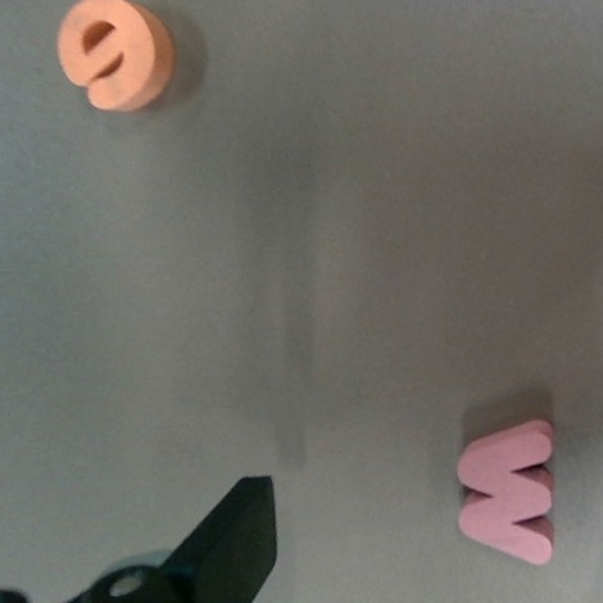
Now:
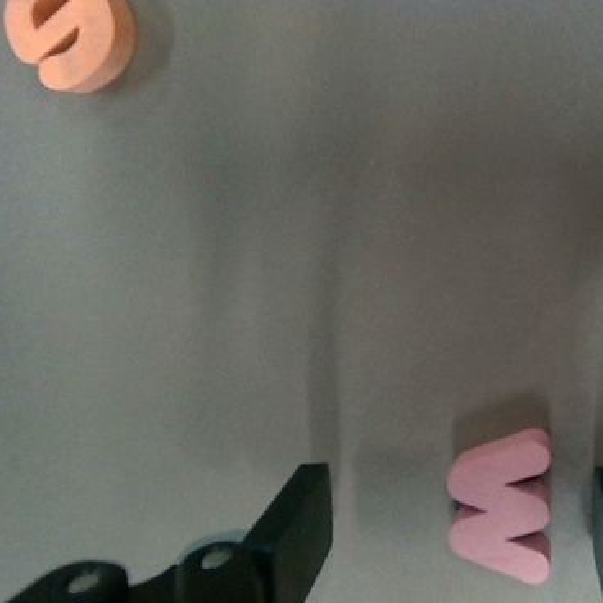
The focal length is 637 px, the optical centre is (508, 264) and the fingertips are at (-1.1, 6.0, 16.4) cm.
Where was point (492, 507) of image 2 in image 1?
[499, 492]
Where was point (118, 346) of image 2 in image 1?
[158, 342]
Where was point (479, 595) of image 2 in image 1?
[487, 575]
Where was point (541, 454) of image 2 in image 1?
[544, 444]
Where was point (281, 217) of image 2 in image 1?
[303, 221]
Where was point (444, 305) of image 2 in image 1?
[455, 303]
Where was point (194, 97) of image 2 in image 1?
[225, 113]
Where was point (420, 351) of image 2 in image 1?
[432, 347]
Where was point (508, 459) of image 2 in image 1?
[514, 448]
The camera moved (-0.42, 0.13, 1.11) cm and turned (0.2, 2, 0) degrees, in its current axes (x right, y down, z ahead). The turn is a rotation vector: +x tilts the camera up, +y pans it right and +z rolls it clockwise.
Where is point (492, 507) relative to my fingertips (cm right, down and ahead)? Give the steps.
In image 1: (499, 492)
Lens distortion: small
Corrected for the turn = (499, 492) rotated by (-0.2, -2, 0) degrees = (477, 495)
Disparity in x = 477 − 492 = -15 px
Pixels from centre = 477 − 508 = -31 px
Depth = (focal length × move right − pixels from centre × move ahead) / disparity = (637 × (-0.42) − (-31) × 1.11) / (-15) = (-267.54 − (-34.41)) / (-15) = -233.13 / (-15) = 15.5 cm
Right of the camera = (x − centre x) × depth / focal length = (492 − 508) × 15.5 / 637 = -0.4 cm
Down from the camera = (y − centre y) × depth / focal length = (507 − 264) × 15.5 / 637 = 5.9 cm
From the fingertips = (right, down, depth) − fingertips = (-0.4, 5.9, 15.5) − (-1.1, 6.0, 16.4) = (0.7, -0.1, -0.9) cm
Would the fingertips close on that exact spot? yes
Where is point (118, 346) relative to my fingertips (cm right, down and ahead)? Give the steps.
In image 1: (158, 342)
Lens distortion: small
Corrected for the turn = (158, 342) rotated by (-0.2, -2, 0) degrees = (128, 346)
Disparity in x = 128 − 118 = 10 px
Pixels from centre = 128 − 508 = -380 px
Depth = (focal length × move right − pixels from centre × move ahead) / disparity = (637 × (-0.42) − (-380) × 1.11) / 10 = (-267.54 − (-421.8)) / 10 = 154.26 / 10 = 15.4 cm
Right of the camera ≈ -9.6 cm
Down from the camera ≈ 2.0 cm
From the fingertips = (right, down, depth) − fingertips = (-9.6, 2.0, 15.4) − (-1.1, 6.0, 16.4) = (-8.5, -4.0, -1.0) cm
Would the fingertips close on that exact spot? no
